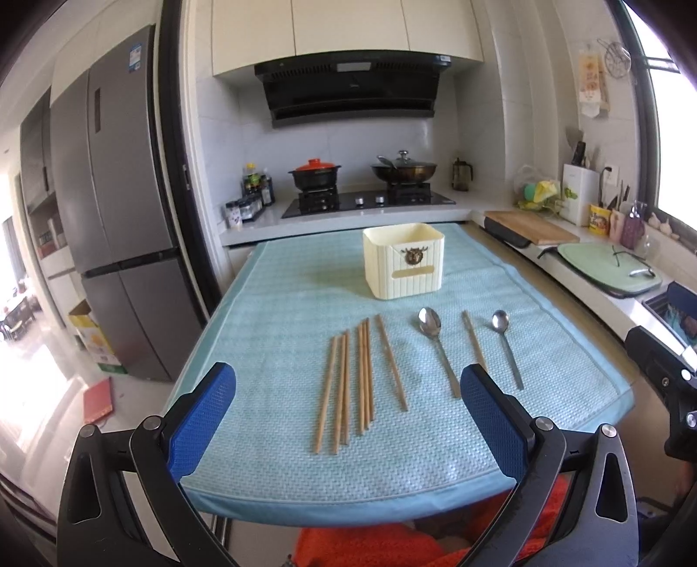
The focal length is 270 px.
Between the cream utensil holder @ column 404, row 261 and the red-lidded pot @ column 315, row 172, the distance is 77.9 cm.
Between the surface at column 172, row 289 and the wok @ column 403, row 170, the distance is 113.9 cm.
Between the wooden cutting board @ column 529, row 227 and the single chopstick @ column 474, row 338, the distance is 52.2 cm.
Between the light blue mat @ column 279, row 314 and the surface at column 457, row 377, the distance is 37.7 cm.
